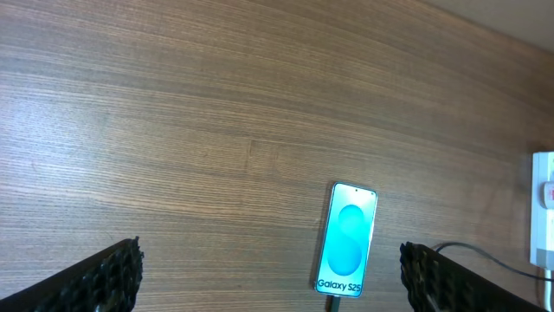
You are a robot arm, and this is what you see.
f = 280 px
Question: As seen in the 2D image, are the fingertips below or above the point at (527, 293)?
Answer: above

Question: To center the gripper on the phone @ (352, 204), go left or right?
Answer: right

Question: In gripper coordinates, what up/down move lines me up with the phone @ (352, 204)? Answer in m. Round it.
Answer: 0.16 down

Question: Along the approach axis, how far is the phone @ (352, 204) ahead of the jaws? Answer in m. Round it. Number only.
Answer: 0.25

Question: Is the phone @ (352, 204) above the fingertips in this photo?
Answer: yes

